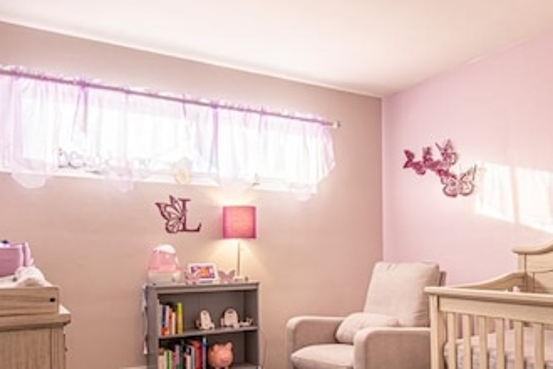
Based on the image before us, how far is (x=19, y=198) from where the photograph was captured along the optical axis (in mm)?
3031

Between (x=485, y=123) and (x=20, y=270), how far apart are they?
9.68 feet

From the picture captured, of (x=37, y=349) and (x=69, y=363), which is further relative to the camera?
(x=69, y=363)

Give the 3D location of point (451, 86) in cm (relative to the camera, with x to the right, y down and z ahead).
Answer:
(131, -71, 377)

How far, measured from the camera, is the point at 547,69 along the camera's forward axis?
3.11 meters

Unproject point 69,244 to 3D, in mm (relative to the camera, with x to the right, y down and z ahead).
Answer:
(-1227, 372, 3112)

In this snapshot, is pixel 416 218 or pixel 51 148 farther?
pixel 416 218

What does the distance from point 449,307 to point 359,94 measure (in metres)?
2.33

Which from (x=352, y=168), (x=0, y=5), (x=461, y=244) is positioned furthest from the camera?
(x=352, y=168)

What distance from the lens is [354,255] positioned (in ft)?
13.5

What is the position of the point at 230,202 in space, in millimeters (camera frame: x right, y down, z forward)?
(-314, 139, 3617)

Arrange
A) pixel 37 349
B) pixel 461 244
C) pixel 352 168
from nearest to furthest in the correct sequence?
pixel 37 349, pixel 461 244, pixel 352 168

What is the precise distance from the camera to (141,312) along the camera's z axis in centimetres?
322

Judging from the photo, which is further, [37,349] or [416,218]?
[416,218]

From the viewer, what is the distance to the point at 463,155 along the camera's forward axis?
11.9 ft

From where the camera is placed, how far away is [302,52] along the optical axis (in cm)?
351

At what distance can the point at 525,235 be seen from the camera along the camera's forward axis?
3127 mm

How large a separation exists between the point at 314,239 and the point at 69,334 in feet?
6.02

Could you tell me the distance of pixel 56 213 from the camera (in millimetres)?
3105

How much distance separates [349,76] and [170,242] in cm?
184

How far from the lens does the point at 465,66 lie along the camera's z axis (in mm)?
3678

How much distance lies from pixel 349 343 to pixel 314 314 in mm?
642

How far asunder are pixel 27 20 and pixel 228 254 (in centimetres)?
182
